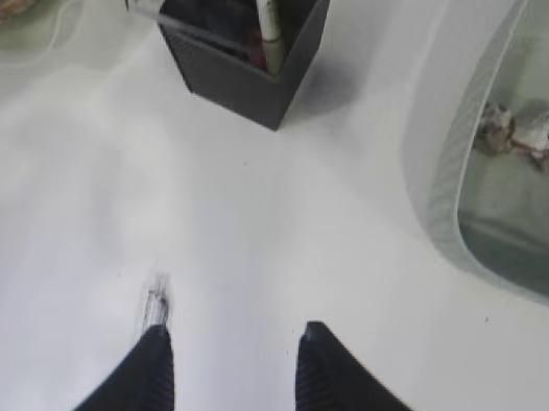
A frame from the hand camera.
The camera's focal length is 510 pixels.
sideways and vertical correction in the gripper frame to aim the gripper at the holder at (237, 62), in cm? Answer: Right: 0.7 centimetres; up: 4.3 centimetres
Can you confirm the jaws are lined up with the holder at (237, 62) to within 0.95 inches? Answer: Nope
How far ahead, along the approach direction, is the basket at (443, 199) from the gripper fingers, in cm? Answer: ~16.2 centimetres
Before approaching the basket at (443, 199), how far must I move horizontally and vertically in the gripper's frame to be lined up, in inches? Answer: Right: 4.7 inches; down: 1.1 inches
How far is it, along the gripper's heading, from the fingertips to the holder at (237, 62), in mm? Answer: ~176 millimetres
